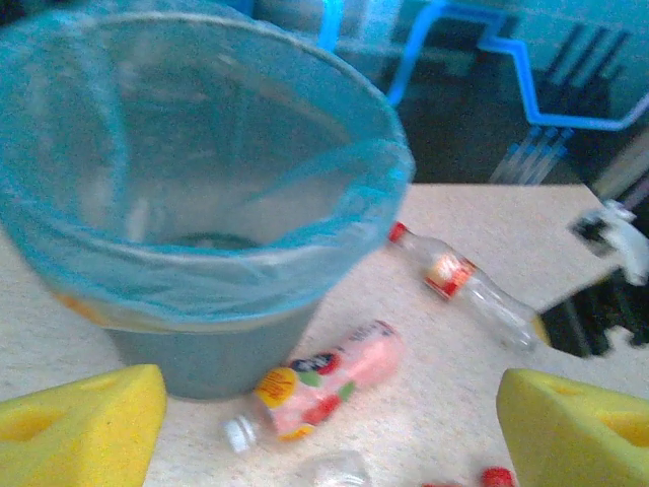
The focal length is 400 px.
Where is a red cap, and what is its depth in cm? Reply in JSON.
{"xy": [497, 472], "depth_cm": 39.8}
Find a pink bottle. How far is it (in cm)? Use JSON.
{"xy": [298, 395], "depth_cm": 36.8}
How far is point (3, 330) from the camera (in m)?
0.407
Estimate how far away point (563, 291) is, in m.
0.623
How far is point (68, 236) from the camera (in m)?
0.180
